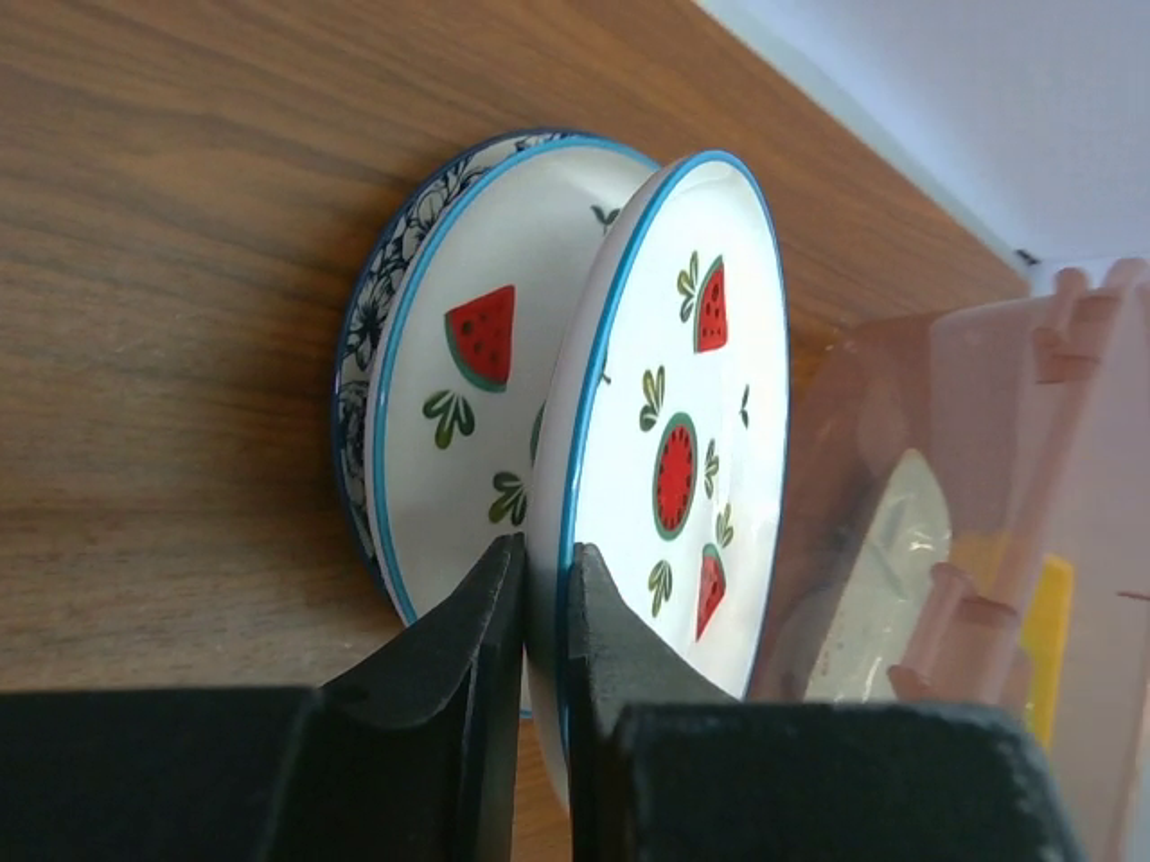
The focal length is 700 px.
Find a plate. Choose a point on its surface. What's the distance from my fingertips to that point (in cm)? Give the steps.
Where the fingertips would meet: pixel (547, 552), depth ≈ 14.8 cm
Plate: pixel (493, 282), depth ≈ 22.3 cm
Forward = object depth - fingertip depth = 22.3 - 14.8 = 7.5 cm
Right of the fingertips ≈ -2.2 cm
Down from the fingertips ≈ -7.4 cm
Total distance = sqrt(forward^2 + right^2 + down^2) = sqrt(7.5^2 + (-2.2)^2 + (-7.4)^2) = 10.8 cm
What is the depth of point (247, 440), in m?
0.21
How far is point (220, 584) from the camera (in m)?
0.21
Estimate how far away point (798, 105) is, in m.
0.41
